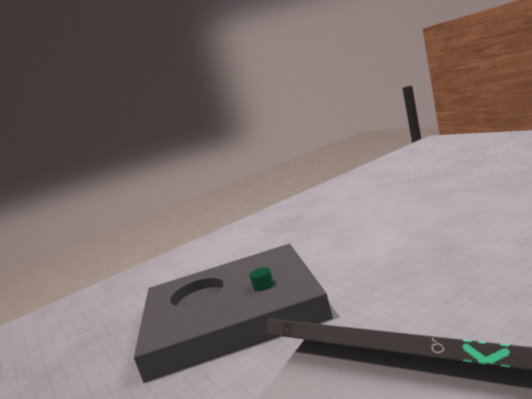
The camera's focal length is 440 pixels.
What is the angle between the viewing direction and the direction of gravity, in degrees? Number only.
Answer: 76
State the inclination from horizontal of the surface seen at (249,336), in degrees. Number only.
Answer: 90
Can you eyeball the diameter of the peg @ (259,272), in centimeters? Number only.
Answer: 1.5
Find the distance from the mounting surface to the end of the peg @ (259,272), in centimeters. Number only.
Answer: 1.1
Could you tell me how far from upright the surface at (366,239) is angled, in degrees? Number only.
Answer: 90
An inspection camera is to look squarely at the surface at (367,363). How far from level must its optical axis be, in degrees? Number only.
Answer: 90
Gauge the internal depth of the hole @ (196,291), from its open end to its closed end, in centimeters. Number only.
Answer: 0.8
